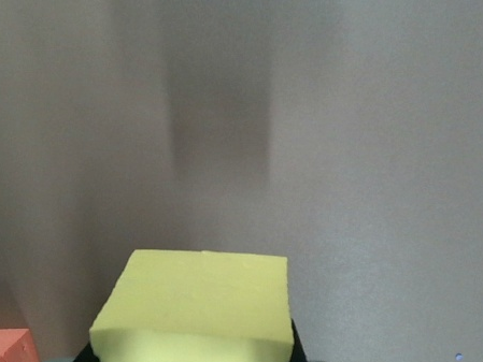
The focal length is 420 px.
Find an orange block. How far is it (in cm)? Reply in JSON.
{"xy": [3, 355], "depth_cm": 33.8}
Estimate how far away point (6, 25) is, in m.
0.298
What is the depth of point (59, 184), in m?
0.325
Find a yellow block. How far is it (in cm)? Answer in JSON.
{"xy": [193, 328], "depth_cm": 12.5}
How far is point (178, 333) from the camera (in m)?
0.122
